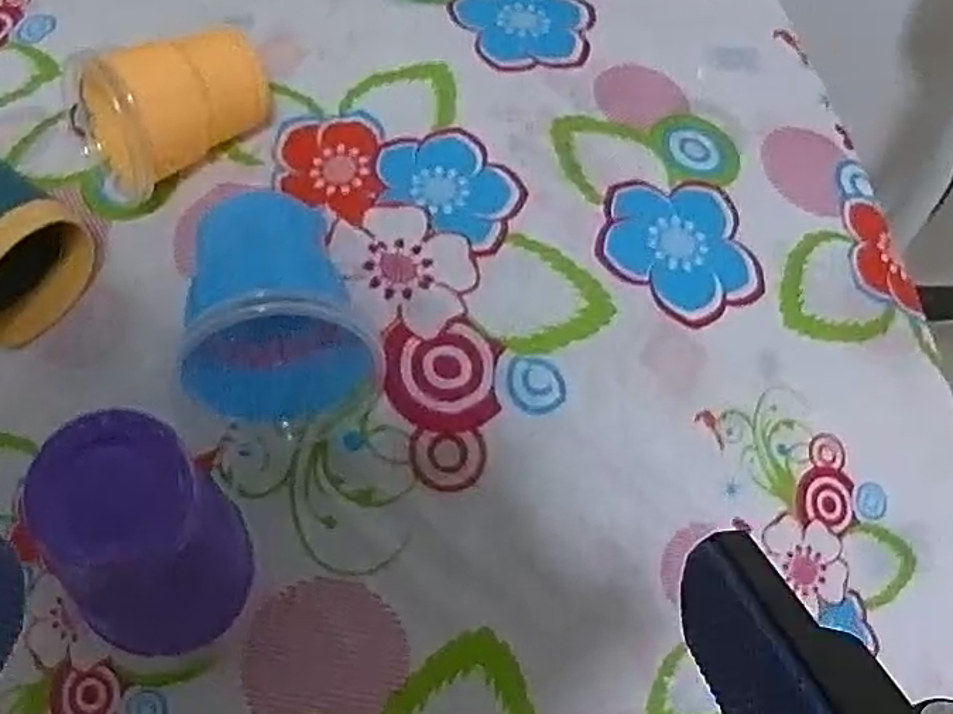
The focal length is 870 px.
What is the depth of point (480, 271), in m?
0.379
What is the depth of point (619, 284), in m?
0.372
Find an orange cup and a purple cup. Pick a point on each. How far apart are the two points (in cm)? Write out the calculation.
Orange cup: at (164, 107), depth: about 36.9 cm
Purple cup: at (148, 546), depth: about 23.1 cm
Offset across the image: about 15.5 cm
Depth offset = 36.9 - 23.1 = 13.8 cm
Distance = sqrt(offset across the image^2 + depth offset^2) = sqrt(15.5^2 + 13.8^2) = 20.8 cm
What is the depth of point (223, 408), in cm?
33.4
